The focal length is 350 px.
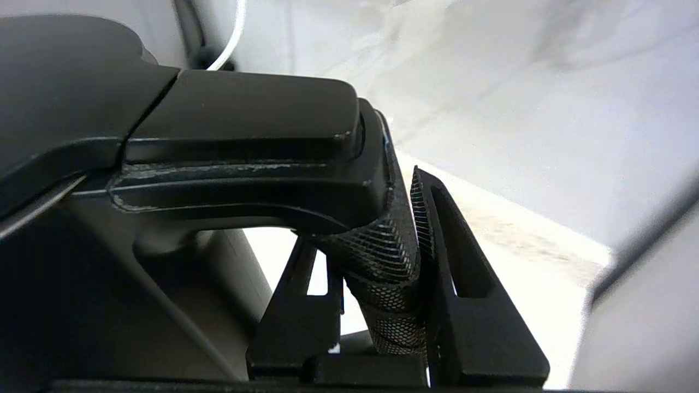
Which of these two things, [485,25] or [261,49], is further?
[261,49]

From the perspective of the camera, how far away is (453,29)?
289 millimetres

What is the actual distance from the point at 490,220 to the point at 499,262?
4.4 centimetres

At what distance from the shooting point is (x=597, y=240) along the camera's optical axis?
0.306 meters

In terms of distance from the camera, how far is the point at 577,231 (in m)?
0.314

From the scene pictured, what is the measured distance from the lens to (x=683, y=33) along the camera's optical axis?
7.98 inches

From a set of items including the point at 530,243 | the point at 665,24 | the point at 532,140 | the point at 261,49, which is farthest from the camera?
the point at 261,49

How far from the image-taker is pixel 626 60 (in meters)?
0.226

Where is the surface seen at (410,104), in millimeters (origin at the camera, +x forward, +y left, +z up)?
(359, -60, 96)

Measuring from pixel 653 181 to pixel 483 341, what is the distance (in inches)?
10.68

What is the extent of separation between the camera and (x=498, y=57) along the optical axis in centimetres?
27.7

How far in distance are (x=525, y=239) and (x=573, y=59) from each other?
17.0cm

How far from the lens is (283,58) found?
1.414 feet

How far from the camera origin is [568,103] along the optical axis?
262 mm

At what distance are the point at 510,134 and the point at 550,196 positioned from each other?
68 mm

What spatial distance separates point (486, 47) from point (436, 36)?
4.6 cm

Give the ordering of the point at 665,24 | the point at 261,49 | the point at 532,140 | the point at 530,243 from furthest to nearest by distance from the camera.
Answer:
1. the point at 261,49
2. the point at 530,243
3. the point at 532,140
4. the point at 665,24

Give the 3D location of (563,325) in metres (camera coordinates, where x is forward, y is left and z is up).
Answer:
(0.313, -0.191, -0.114)

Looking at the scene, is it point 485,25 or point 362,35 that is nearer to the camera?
point 485,25

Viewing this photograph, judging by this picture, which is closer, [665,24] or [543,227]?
[665,24]

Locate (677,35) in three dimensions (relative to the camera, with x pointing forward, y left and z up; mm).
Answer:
(204, -192, 96)

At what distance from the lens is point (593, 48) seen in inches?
9.19

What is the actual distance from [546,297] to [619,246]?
0.252ft
